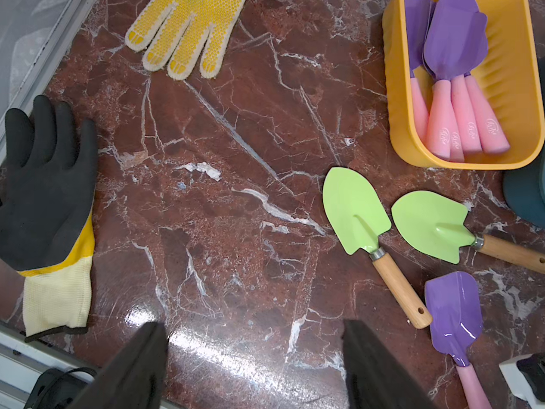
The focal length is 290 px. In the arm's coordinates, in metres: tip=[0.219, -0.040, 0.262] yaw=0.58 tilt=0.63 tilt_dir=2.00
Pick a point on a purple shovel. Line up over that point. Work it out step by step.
Purple shovel: at (450, 292)
Where the gripper would land: (229, 252)
Error right in the image ≈ 0.264 m
Error up in the image ≈ -0.045 m
Image right, in the arm's axes = (cos(yaw), sin(yaw)) = (cos(0.58), sin(0.58)) = (0.836, 0.548)
Image up, in the arm's axes = (-sin(yaw), cos(yaw)) = (-0.548, 0.836)
Move = error right · image right + error up · image up = 0.264 · (0.836, 0.548) + (-0.045) · (-0.548, 0.836) = (0.245, 0.107) m
New position = tip + move = (0.219, -0.040) + (0.245, 0.107) = (0.464, 0.067) m
Distance to move = √(0.245² + 0.107²) = 0.267 m
Lined up to begin with (within 0.02 m)? 0.267 ≥ 0.02, so no
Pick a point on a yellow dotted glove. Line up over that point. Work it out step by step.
Yellow dotted glove: at (195, 7)
Where the gripper would land: (229, 252)
Error right in the image ≈ -0.048 m
Error up in the image ≈ 0.293 m
Image right, in the arm's axes = (cos(yaw), sin(yaw)) = (cos(0.58), sin(0.58)) = (0.836, 0.548)
Image up, in the arm's axes = (-sin(yaw), cos(yaw)) = (-0.548, 0.836)
Move = error right · image right + error up · image up = -0.048 · (0.836, 0.548) + 0.293 · (-0.548, 0.836) = (-0.201, 0.219) m
New position = tip + move = (0.219, -0.040) + (-0.201, 0.219) = (0.018, 0.179) m
Distance to move = √((-0.201)² + 0.219²) = 0.297 m
Lined up to begin with (within 0.02 m)? 0.297 ≥ 0.02, so no
